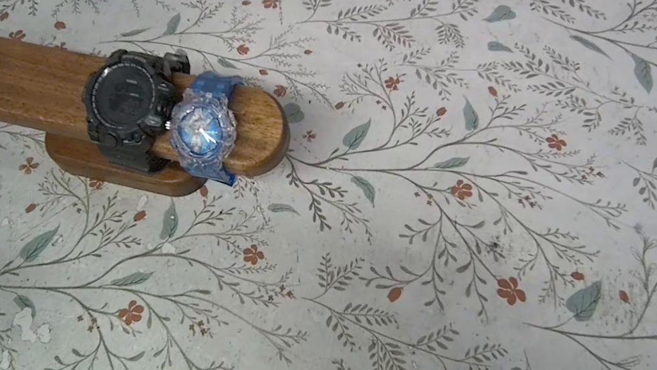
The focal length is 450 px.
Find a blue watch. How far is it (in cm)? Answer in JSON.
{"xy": [203, 128], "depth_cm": 25.2}
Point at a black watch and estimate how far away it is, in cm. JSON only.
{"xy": [126, 101], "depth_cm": 26.4}
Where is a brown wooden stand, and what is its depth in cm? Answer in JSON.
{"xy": [1, 73], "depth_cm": 28.8}
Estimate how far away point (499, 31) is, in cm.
41.5
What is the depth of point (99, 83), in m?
0.266
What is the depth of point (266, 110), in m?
0.272
